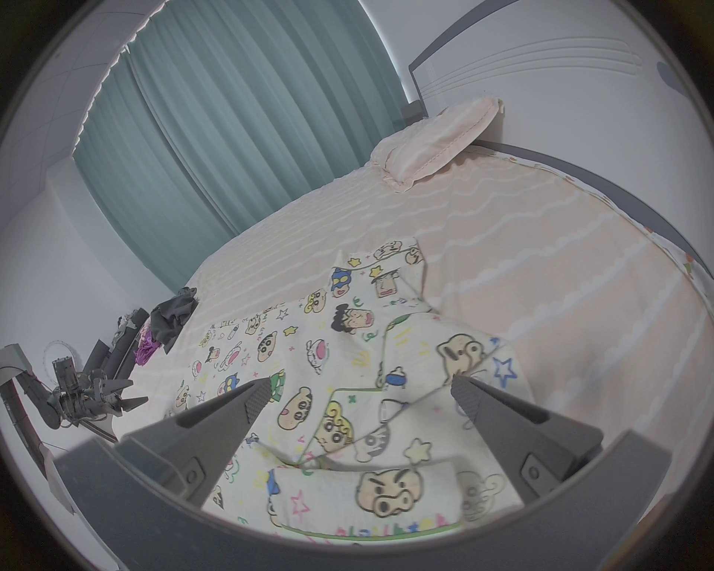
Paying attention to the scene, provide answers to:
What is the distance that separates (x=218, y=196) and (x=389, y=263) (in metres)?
1.741

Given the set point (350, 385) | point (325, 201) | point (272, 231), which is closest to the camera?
point (350, 385)

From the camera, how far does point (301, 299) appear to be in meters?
0.333

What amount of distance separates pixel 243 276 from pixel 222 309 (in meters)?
0.141

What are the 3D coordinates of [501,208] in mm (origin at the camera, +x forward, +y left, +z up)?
(267, -247, 132)

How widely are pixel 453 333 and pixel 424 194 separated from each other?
15.06 inches

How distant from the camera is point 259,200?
1394 millimetres

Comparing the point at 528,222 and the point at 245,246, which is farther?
the point at 245,246

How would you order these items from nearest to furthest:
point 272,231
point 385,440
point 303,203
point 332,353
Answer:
point 385,440
point 332,353
point 272,231
point 303,203

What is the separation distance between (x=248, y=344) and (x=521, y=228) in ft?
1.623

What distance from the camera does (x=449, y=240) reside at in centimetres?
27.8

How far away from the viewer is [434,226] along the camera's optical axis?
32.1 cm

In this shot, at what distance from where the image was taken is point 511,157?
391 millimetres

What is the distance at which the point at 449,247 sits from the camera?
0.869ft

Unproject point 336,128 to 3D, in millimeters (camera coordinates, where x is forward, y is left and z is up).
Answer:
(1111, 139, 1101)

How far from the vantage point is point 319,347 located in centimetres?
24.3

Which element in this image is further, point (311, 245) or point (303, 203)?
point (303, 203)

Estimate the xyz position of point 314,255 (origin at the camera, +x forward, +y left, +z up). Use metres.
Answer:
(0.443, 0.099, 0.072)

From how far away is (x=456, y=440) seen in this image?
0.117m

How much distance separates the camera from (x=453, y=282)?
22.1cm

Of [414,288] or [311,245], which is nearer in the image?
[414,288]

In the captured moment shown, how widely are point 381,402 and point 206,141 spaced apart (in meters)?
1.899

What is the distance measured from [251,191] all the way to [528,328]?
1.758m
